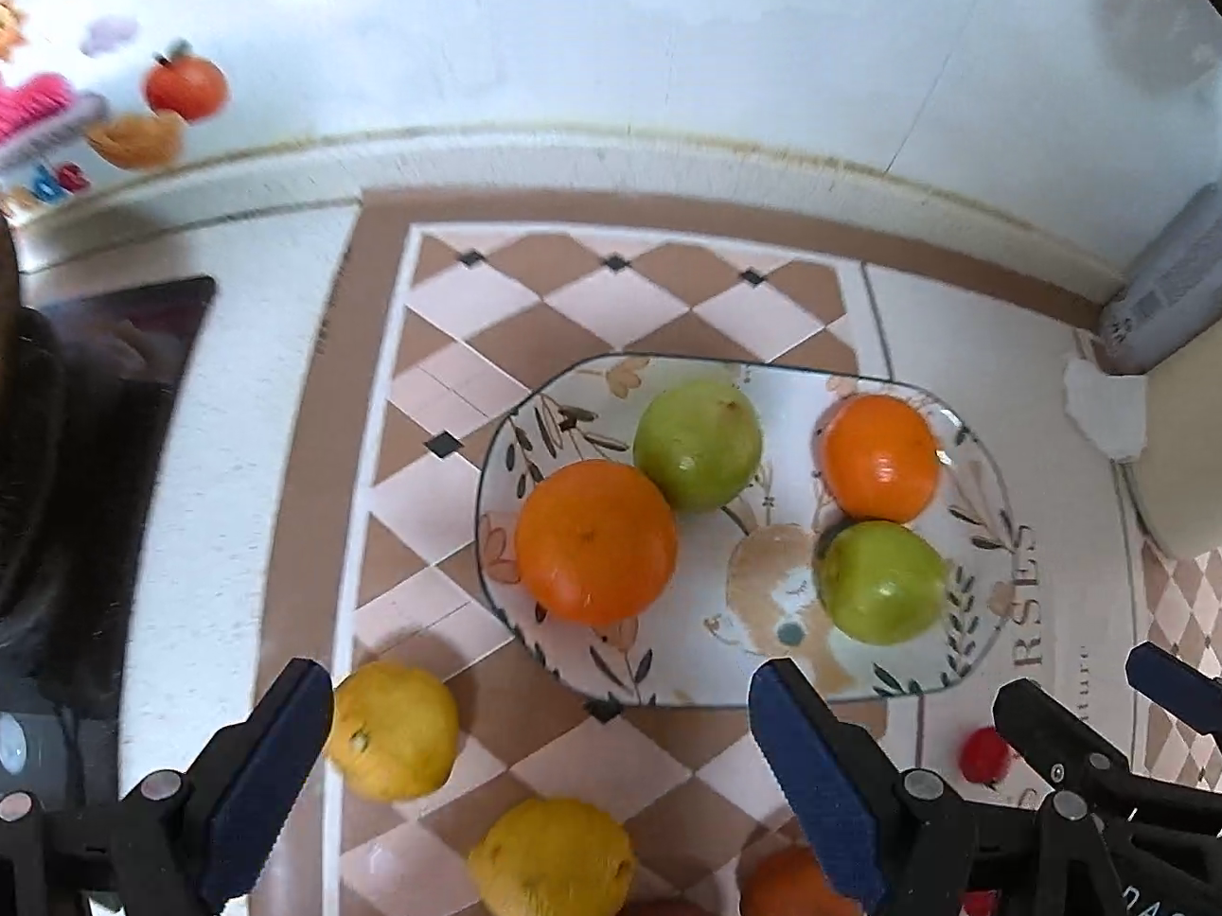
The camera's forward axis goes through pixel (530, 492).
Q1. Tell me the x, y and z of the lemon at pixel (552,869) as seen from the camera, in meters, with x right, y up, z backward.
A1. (0.005, -0.130, -0.175)

